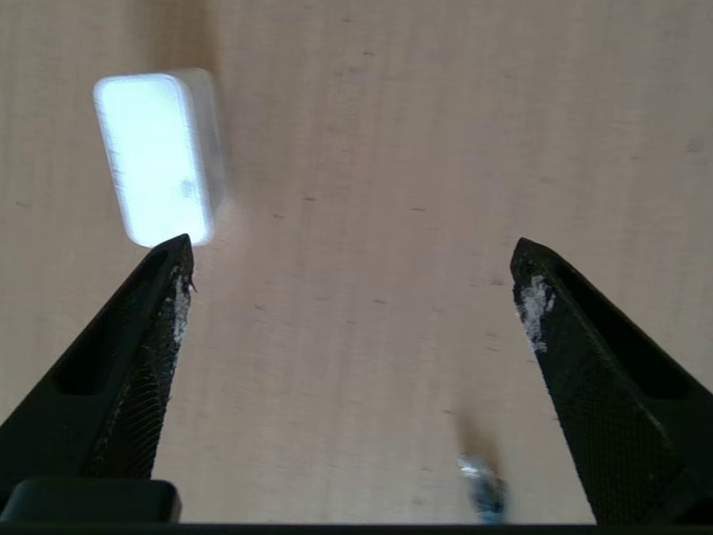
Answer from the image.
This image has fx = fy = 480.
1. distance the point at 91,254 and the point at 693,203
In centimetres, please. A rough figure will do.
27 centimetres
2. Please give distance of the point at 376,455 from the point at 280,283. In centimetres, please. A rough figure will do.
9 centimetres
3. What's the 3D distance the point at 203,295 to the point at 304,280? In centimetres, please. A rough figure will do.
5 centimetres
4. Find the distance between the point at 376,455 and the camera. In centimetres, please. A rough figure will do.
22 centimetres
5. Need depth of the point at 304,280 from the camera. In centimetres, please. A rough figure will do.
22 centimetres
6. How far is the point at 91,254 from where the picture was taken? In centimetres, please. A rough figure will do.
22 centimetres
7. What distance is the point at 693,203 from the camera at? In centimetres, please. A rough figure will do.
22 centimetres
